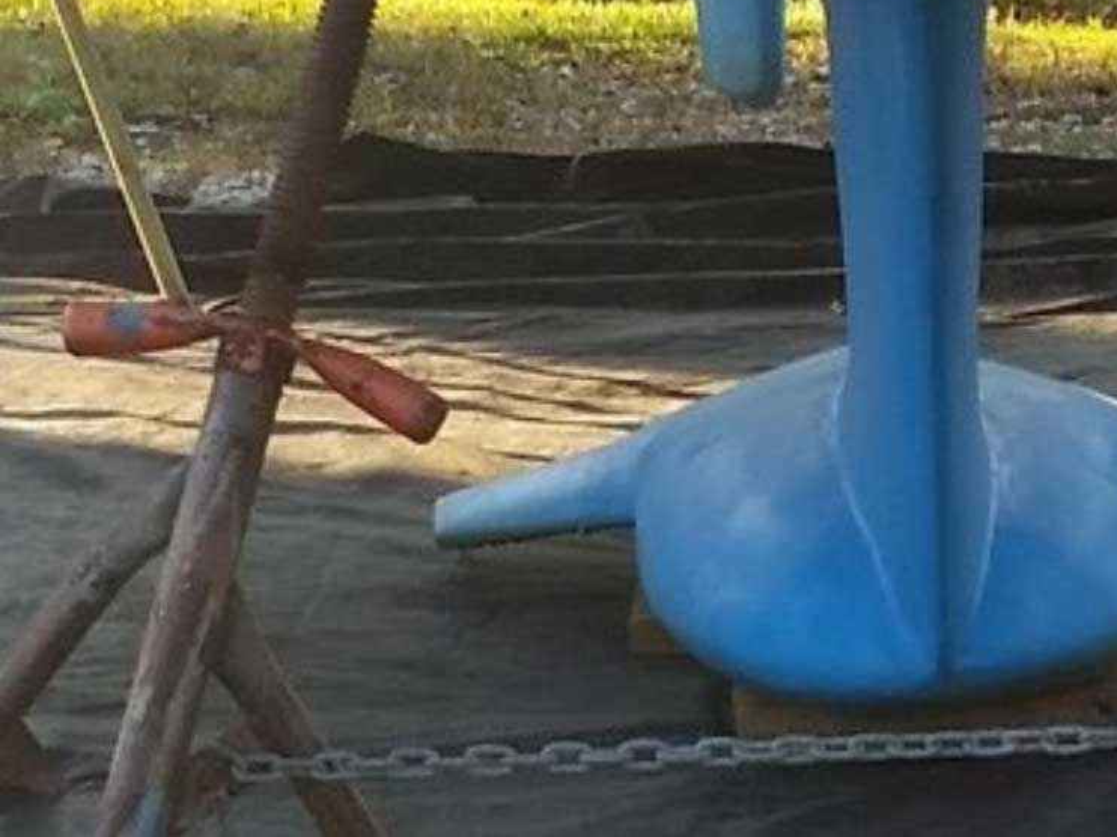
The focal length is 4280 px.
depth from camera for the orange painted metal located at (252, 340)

4.59 metres.

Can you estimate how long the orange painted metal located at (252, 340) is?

0.43 metres.

